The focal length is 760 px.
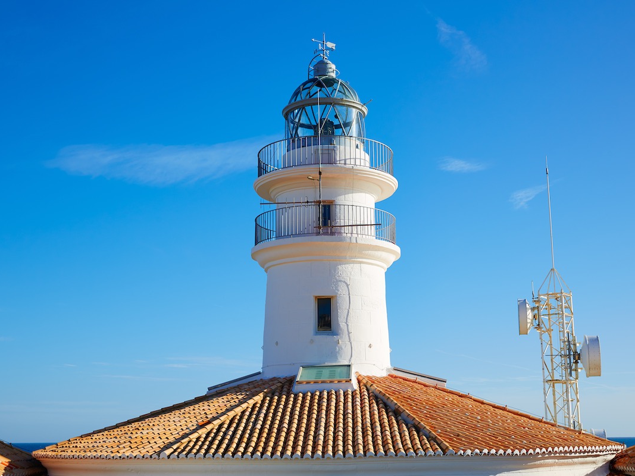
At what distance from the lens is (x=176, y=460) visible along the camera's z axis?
48.9ft

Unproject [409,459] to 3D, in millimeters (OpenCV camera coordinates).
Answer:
(1750, 4193, 14475)

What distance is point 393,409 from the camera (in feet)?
54.7

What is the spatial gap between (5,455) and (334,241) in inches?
367

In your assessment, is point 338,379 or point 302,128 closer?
point 338,379

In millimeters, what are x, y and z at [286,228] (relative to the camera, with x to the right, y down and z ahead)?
(-852, -271, 21057)

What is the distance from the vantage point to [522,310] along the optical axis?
24962 mm

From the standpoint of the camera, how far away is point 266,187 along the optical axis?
21813 millimetres

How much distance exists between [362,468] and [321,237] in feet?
23.3

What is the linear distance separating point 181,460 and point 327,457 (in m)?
2.91

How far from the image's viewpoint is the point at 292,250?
20446mm

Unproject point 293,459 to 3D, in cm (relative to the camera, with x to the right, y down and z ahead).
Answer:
(-45, 424, 1461)

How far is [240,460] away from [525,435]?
19.4 ft

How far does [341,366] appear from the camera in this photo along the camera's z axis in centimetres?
1929

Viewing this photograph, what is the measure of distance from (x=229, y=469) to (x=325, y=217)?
8.07m

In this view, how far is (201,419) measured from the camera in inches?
665

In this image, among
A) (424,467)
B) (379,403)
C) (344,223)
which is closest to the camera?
(424,467)

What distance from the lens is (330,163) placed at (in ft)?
68.4

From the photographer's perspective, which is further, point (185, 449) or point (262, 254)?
point (262, 254)

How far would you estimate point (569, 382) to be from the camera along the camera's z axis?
85.6ft

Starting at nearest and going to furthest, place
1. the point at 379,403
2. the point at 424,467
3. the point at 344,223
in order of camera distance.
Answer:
the point at 424,467 → the point at 379,403 → the point at 344,223

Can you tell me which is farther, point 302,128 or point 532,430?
point 302,128

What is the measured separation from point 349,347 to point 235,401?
11.9ft
